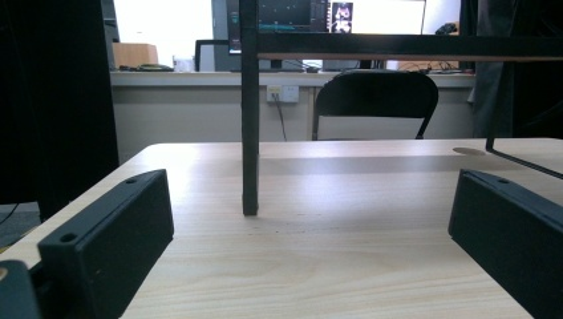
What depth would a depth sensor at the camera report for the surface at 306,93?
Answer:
I'd estimate 154.8 centimetres.
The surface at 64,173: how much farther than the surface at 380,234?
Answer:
It's 84.8 centimetres deeper.
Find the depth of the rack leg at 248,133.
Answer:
The camera is 27.3 centimetres from the rack leg at 248,133.
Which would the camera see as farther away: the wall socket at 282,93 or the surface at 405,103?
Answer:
Looks like the wall socket at 282,93.
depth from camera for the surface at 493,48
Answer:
Estimated at 27.2 centimetres.
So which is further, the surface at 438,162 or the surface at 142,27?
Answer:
The surface at 142,27 lies farther out.
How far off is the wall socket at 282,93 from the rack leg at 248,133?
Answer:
I get 129.7 centimetres.
